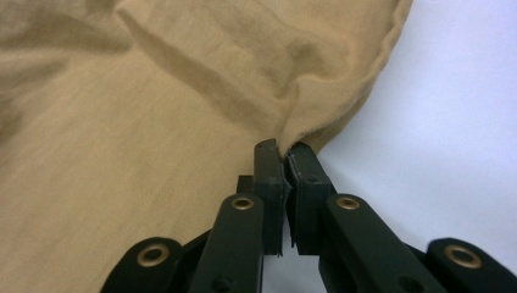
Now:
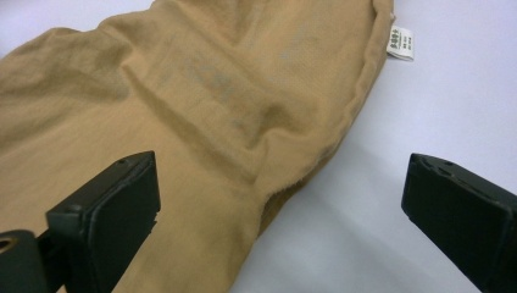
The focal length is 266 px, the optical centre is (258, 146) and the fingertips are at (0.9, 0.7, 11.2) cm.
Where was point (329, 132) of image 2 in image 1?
[365, 70]
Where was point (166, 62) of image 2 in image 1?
[172, 2]
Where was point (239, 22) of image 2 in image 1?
out of view
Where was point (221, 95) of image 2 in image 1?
[243, 38]
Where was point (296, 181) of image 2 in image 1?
[333, 120]
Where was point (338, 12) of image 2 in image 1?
out of view
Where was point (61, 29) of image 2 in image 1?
out of view
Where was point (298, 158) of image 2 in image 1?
[334, 96]
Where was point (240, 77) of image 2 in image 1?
[265, 16]
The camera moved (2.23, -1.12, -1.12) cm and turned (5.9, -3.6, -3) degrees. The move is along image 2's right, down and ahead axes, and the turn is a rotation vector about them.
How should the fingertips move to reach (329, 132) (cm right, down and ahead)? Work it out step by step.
In image 1: (365, 70)
Lens distortion: small
With the camera's turn undone = (365, 70) rotated by (-5.9, 3.6, 3) degrees = (385, 103)
Disparity in x = 385 − 329 = 56 px
Pixels from centre = 385 − 258 = 127 px
Depth = (focal length × move right − pixels from centre × move ahead) / disparity = (266 × 2.23 − 127 × (-1.12)) / 56 = (593.18 − (-142.24)) / 56 = 735.42 / 56 = 13.1 cm
Right of the camera = (x − centre x) × depth / focal length = (329 − 258) × 13.1 / 266 = 3.5 cm
Down from the camera = (y − centre y) × depth / focal length = (132 − 146) × 13.1 / 266 = -0.7 cm
Offset = (right, down, depth) − fingertips = (3.5, -0.7, 13.1) − (0.9, 0.7, 11.2) = (2.6, -1.4, 1.9) cm
Between the fingers? no
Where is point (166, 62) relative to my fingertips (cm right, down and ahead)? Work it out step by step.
In image 1: (172, 2)
Lens distortion: small
With the camera's turn undone = (172, 2) rotated by (-5.9, 3.6, 3) degrees = (200, 34)
Disparity in x = 200 − 166 = 34 px
Pixels from centre = 200 − 258 = -58 px
Depth = (focal length × move right − pixels from centre × move ahead) / disparity = (266 × 2.23 − (-58) × (-1.12)) / 34 = (593.18 − 64.96) / 34 = 528.22 / 34 = 15.5 cm
Right of the camera = (x − centre x) × depth / focal length = (166 − 258) × 15.5 / 266 = -5.4 cm
Down from the camera = (y − centre y) × depth / focal length = (62 − 146) × 15.5 / 266 = -4.9 cm
Offset = (right, down, depth) − fingertips = (-5.4, -4.9, 15.5) − (0.9, 0.7, 11.2) = (-6.3, -5.6, 4.3) cm
Between the fingers? no
